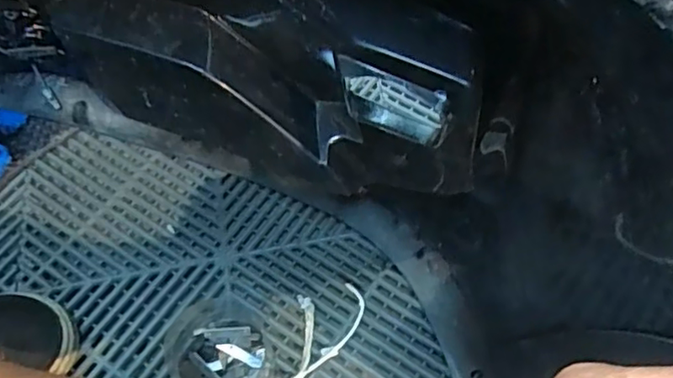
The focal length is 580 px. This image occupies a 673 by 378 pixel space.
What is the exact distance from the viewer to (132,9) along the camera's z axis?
0.483 m

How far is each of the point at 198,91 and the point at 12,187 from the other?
0.301 meters

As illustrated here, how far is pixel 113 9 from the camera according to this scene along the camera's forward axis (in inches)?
19.17

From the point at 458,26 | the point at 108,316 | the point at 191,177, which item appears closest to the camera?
the point at 458,26

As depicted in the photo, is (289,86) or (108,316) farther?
(108,316)

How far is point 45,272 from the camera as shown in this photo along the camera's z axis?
1.975 feet

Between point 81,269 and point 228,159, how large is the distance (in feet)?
0.593

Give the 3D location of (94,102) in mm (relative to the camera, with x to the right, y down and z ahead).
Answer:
(-270, -98, 677)

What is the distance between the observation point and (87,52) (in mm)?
508

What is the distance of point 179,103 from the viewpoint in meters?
0.505

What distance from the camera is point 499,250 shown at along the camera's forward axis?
545 millimetres

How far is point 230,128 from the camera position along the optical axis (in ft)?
1.648

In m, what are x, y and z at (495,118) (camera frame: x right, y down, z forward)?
(0.099, -0.044, 0.358)

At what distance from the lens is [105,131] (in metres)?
0.668

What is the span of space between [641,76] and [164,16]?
1.260 ft

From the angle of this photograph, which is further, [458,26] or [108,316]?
[108,316]

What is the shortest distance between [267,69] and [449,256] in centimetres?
25.1

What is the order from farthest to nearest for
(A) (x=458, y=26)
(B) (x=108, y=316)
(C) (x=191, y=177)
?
1. (C) (x=191, y=177)
2. (B) (x=108, y=316)
3. (A) (x=458, y=26)

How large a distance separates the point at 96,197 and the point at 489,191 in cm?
41.6

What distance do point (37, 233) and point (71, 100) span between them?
0.509 ft

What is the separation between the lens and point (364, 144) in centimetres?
49.7

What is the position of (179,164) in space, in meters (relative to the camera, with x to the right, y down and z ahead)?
(-0.169, -0.027, 0.647)

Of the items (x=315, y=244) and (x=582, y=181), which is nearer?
(x=582, y=181)
